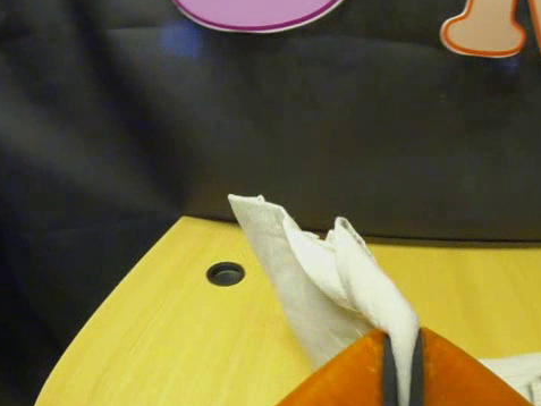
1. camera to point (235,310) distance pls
43.8 centimeters
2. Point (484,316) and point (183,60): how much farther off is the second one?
8.4 centimeters
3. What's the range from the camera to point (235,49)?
42.4 centimeters
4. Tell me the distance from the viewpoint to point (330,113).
44.8 centimeters
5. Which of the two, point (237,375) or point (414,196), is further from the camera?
point (414,196)
